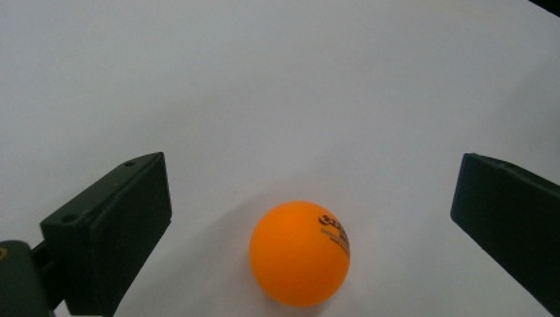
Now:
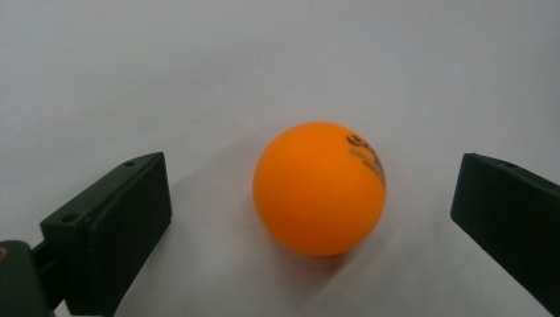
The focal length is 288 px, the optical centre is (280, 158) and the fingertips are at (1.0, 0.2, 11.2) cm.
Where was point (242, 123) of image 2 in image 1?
[240, 191]
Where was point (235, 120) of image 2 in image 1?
[233, 188]
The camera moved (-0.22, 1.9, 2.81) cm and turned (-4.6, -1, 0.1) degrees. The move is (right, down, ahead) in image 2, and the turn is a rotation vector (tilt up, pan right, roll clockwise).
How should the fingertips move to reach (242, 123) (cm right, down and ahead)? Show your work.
Match in image 1: (240, 191)
Lens distortion: small
Corrected for the turn = (240, 191) rotated by (4.6, 1, -0.1) degrees = (245, 168)
Shift in y = 168 - 123 = 45 px
Pixels from centre = 168 - 158 = 10 px
Depth = (focal length * move down - pixels from centre * move ahead) / shift = (288 * 1.9 - 10 * 2.81) / 45 = (547.2 - 28.1) / 45 = 519.1 / 45 = 11.5 cm
Right of the camera = (x - centre x) * depth / focal length = (242 - 280) * 11.5 / 288 = -1.5 cm
Down from the camera = (y - centre y) * depth / focal length = (123 - 158) * 11.5 / 288 = -1.4 cm
Offset = (right, down, depth) - fingertips = (-1.5, -1.4, 11.5) - (1.0, 0.2, 11.2) = (-2.5, -1.6, 0.3) cm
Between the fingers? maybe
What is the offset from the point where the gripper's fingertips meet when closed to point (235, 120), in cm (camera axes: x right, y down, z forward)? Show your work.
Match in image 1: (233, 188)
Lens distortion: small
Corrected for the turn = (233, 188) rotated by (4.6, 1, -0.1) degrees = (238, 165)
Shift in y = 165 - 120 = 45 px
Pixels from centre = 165 - 158 = 7 px
Depth = (focal length * move down - pixels from centre * move ahead) / shift = (288 * 1.9 - 7 * 2.81) / 45 = (547.2 - 19.67) / 45 = 527.53 / 45 = 11.7 cm
Right of the camera = (x - centre x) * depth / focal length = (235 - 280) * 11.7 / 288 = -1.8 cm
Down from the camera = (y - centre y) * depth / focal length = (120 - 158) * 11.7 / 288 = -1.5 cm
Offset = (right, down, depth) - fingertips = (-1.8, -1.5, 11.7) - (1.0, 0.2, 11.2) = (-2.8, -1.7, 0.5) cm
Between the fingers? maybe
